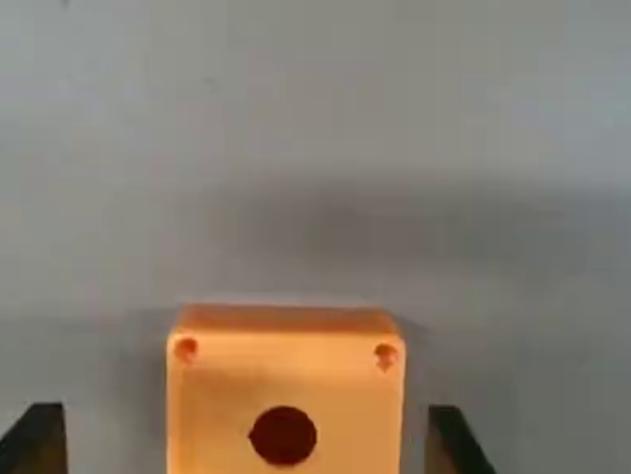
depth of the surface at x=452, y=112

roughly 229 millimeters

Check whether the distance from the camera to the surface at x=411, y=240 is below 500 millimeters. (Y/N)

Y

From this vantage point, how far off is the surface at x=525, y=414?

roughly 250 millimeters

